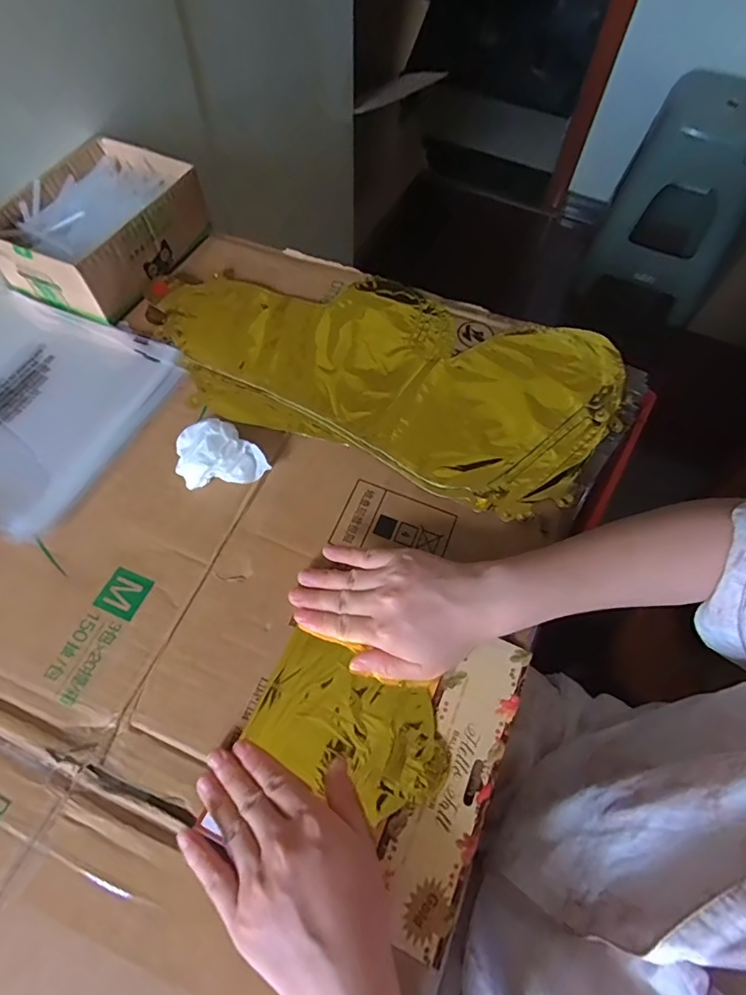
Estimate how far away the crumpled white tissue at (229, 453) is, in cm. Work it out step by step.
Edge pixels: (175, 467), (271, 467)
Physical size ≈ 8.1 cm
Apparent size = 271 − 175 = 96 px
Focal length ≈ 510 px
Distance = focal length × physical size / apparent size = 510 × 8.1 / 96 = 43.0 cm
